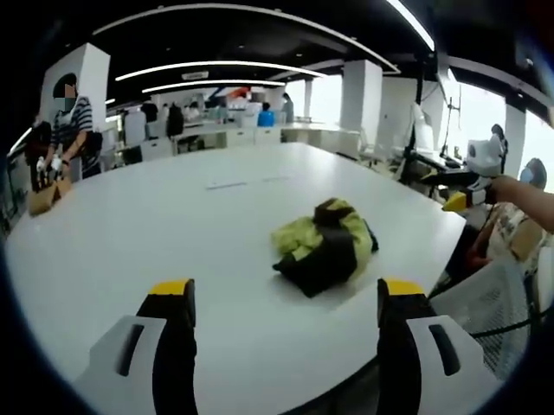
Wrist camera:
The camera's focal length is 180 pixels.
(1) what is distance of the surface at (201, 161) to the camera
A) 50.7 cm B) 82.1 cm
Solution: B
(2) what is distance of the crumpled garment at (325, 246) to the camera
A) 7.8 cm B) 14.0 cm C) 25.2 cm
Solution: C
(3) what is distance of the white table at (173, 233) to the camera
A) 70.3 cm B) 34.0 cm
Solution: B
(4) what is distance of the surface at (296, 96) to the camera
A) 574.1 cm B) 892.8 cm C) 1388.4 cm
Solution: A
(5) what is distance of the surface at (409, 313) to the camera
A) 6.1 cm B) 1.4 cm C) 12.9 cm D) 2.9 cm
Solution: A
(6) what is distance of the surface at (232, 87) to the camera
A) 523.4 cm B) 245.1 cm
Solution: A
